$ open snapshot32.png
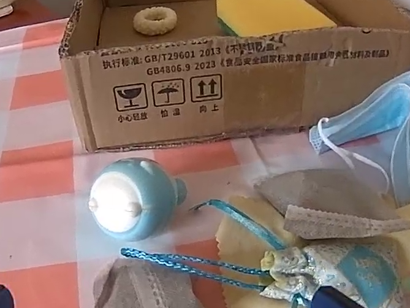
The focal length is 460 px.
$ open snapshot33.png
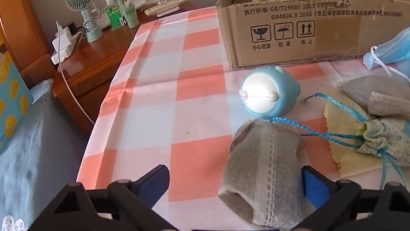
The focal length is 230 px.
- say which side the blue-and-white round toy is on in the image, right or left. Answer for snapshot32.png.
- Left.
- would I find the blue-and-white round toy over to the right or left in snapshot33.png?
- Right.
